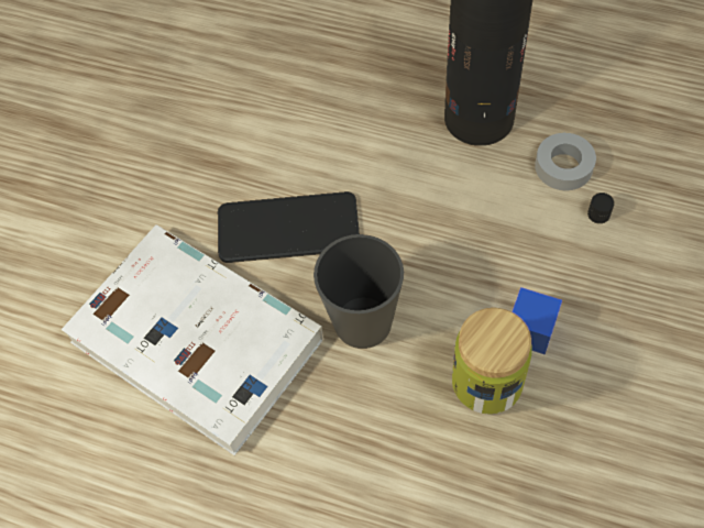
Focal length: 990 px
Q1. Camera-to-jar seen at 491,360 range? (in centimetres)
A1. 82.7 cm

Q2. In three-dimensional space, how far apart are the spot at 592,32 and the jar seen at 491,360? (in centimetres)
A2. 48.1 cm

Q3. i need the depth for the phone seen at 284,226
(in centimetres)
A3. 100.7 cm

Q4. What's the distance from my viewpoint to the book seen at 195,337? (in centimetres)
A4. 92.6 cm

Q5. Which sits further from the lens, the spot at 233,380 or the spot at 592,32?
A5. The spot at 592,32

